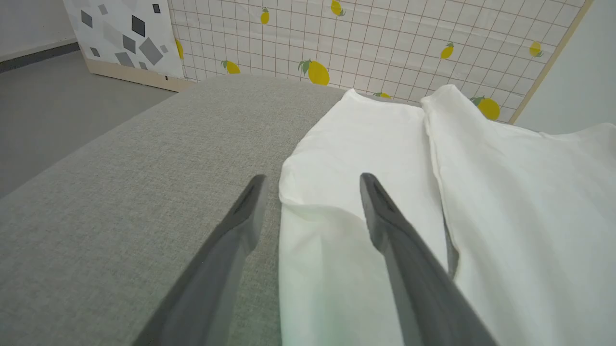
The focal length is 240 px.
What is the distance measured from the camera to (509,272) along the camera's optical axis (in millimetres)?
139

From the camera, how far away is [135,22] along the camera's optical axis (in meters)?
0.924

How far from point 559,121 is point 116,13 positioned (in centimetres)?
184.7

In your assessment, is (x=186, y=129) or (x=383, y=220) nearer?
(x=383, y=220)

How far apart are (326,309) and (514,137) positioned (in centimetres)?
30.6

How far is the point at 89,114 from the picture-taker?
0.951 meters

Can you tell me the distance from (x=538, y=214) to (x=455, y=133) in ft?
0.373

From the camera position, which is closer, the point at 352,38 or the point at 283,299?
the point at 283,299

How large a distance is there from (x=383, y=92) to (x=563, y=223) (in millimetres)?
744

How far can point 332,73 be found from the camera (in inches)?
33.71

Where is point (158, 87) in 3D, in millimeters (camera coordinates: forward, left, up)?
(1103, 705, 362)

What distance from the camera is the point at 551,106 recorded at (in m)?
0.882

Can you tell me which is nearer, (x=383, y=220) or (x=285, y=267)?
(x=383, y=220)

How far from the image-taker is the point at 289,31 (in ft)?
2.653

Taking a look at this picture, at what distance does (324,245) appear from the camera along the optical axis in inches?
5.94

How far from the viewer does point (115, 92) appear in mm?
1080

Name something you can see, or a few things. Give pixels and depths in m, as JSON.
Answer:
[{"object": "lemon-print grid wall", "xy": [384, 43], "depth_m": 0.757}]

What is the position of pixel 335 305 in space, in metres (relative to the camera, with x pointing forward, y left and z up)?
(0.125, -0.015, -0.076)
